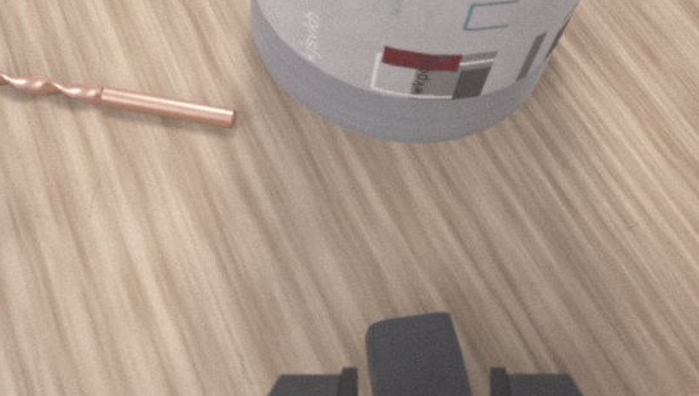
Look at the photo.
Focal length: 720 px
- Give me the depth of the surface at 640,54.
- approx. 16.5 centimetres
- Give me the depth of the surface at 182,27.
- approx. 15.6 centimetres
- Work out whether the surface at 343,19 or the surface at 447,137 is the more distant one.
- the surface at 447,137
- Okay, the surface at 617,165 versus the surface at 604,358: which one's closer to the camera?
- the surface at 604,358
